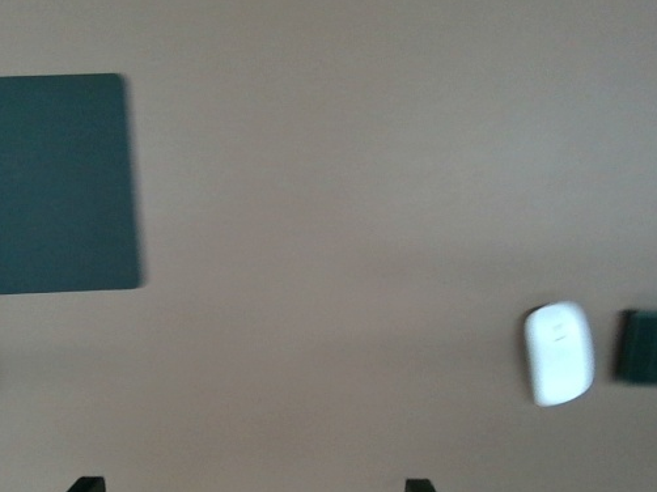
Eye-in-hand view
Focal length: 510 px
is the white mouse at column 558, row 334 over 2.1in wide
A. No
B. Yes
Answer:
B. Yes
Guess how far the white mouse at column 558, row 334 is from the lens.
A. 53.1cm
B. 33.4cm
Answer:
A. 53.1cm
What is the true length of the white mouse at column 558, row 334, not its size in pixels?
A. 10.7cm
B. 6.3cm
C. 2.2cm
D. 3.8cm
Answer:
A. 10.7cm
